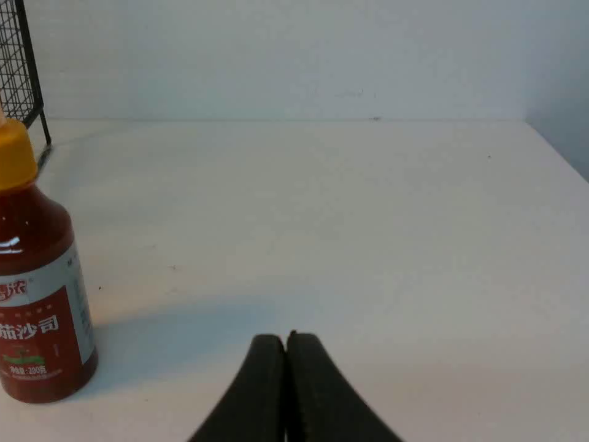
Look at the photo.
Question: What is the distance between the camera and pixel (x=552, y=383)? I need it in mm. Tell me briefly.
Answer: I'd estimate 319 mm.

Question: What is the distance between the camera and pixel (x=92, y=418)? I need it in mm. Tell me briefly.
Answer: I'd estimate 282 mm.

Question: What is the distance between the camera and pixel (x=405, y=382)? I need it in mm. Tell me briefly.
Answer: I'd estimate 313 mm.

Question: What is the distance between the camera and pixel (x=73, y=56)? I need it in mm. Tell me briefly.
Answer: I'd estimate 535 mm.

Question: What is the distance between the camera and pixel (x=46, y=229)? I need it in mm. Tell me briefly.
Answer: I'd estimate 243 mm.

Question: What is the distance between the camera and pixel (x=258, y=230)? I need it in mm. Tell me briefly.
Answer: I'd estimate 427 mm.

